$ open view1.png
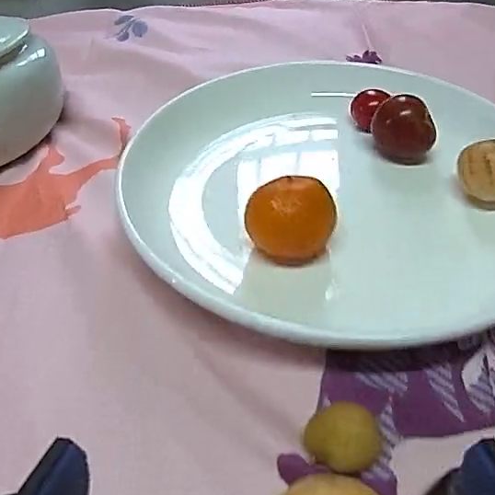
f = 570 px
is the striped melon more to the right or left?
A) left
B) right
B) right
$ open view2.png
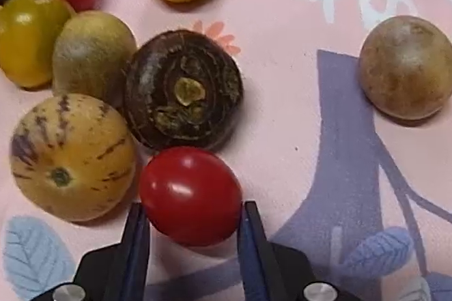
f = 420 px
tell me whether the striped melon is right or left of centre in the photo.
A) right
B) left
B) left
